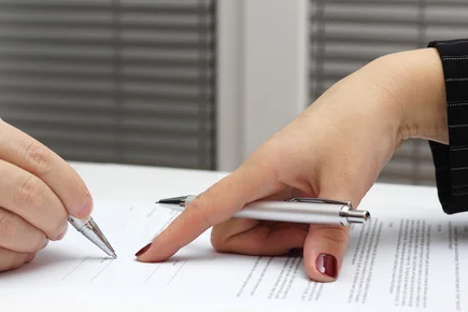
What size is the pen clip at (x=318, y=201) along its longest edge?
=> approx. 41 mm
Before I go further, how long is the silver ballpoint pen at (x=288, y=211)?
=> approx. 132 mm
